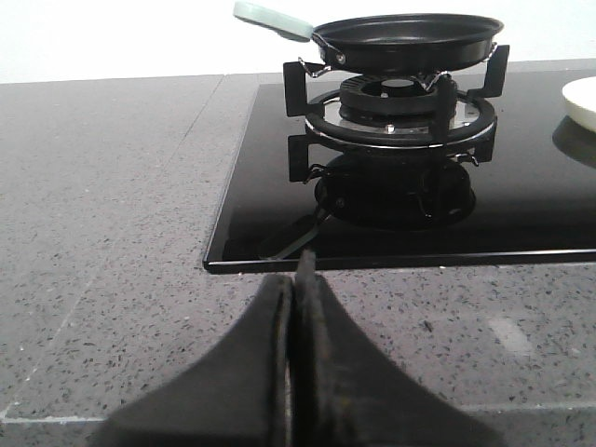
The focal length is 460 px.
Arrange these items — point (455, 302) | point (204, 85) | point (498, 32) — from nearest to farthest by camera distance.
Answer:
point (455, 302)
point (498, 32)
point (204, 85)

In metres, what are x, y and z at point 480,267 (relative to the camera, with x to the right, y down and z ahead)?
(0.096, 0.034, 0.241)

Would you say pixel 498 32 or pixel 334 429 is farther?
pixel 498 32

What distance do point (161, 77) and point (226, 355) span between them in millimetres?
687

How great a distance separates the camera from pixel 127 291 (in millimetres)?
237

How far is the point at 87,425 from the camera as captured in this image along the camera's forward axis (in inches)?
6.62

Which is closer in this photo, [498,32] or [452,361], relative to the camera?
[452,361]

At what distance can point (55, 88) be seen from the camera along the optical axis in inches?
25.88

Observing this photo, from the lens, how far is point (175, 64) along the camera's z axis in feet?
2.282

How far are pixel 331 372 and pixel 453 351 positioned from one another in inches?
5.44

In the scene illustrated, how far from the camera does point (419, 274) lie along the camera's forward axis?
239mm

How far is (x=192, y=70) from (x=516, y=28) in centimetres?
48.6

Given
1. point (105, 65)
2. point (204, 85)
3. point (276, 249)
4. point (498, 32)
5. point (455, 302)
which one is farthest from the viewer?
point (105, 65)

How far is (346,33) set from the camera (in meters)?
0.477

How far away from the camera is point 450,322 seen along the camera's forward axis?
207mm

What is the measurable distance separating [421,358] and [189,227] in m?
0.166

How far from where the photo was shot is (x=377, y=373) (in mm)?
73

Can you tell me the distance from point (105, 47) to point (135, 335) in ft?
1.953

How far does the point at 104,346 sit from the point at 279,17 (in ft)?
0.832

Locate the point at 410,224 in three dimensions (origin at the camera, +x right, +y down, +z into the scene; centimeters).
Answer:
(6.7, 1.3, 27.6)

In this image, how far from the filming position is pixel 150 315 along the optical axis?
0.719ft

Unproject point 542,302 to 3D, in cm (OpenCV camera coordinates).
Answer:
(11.5, 4.7, 21.7)

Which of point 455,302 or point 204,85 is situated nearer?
point 455,302
